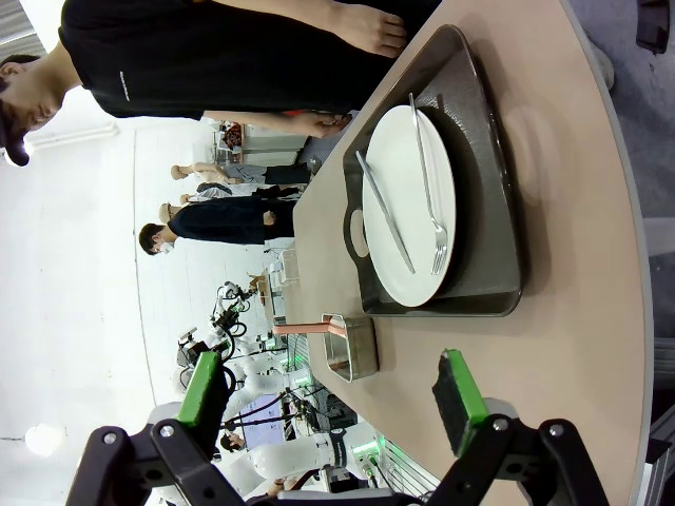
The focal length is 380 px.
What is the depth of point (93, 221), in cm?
390.6
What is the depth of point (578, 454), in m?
0.077
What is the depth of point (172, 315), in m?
4.253
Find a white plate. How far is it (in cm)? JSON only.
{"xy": [392, 157], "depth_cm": 51.2}
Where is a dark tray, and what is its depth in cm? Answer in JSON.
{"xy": [481, 285], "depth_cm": 37.6}
